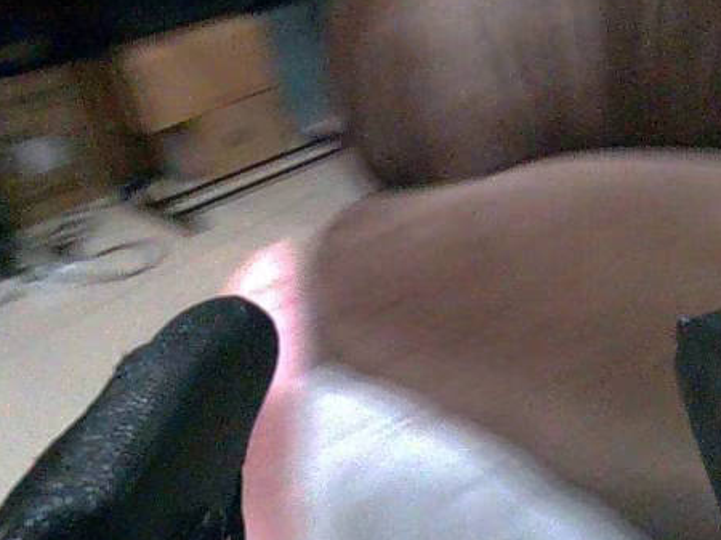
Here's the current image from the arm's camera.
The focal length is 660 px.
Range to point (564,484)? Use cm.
39.1 centimeters
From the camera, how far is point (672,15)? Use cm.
72.2 centimeters
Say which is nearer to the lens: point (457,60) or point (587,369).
point (587,369)
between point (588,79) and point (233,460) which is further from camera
point (588,79)
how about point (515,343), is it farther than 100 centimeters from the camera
no
